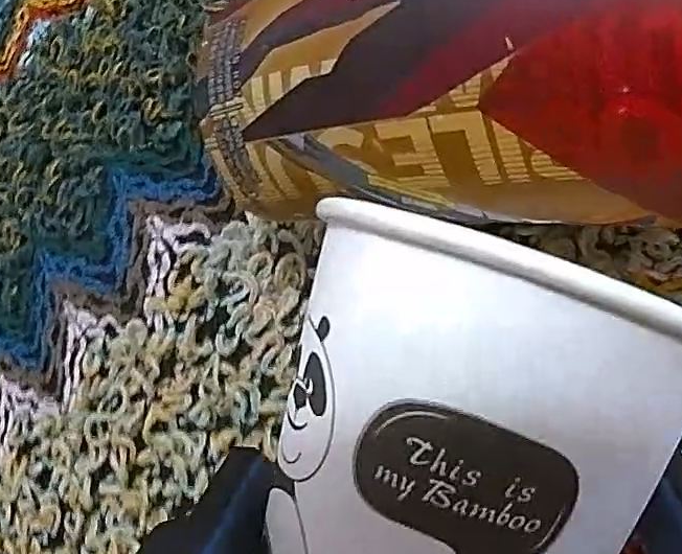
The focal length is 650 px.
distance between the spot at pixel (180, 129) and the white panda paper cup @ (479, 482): 154 millimetres.
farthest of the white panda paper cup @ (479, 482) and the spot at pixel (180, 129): The spot at pixel (180, 129).
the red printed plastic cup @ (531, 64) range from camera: 92 millimetres.
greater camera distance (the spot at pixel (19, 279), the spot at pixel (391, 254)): The spot at pixel (19, 279).
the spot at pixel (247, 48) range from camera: 121 millimetres.
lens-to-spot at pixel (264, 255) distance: 173 millimetres.
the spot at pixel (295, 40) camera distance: 114 millimetres.
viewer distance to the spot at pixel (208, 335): 174 millimetres.
